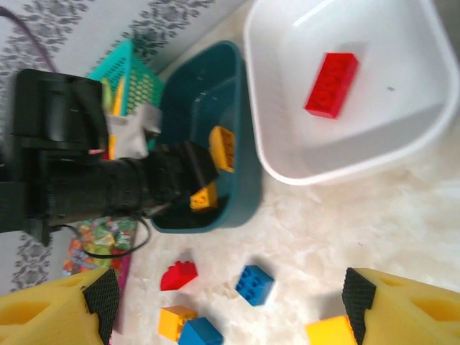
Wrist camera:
To be level with the blue brick near (255,282), the gripper must still advance 15.4 cm.
Projected onto the approach axis, the distance from the fingertips to the red brick near (331,84) comes to 23.1 cm.
The gripper is lined up with the blue brick near (255,282) once it moves 2.7 cm to the right and 16.4 cm down.
In this image, the red brick near (331,84) sits on the gripper's right.
Relative to where the jaws point in the wrist view, the red brick near (331,84) is 3.1 cm up.
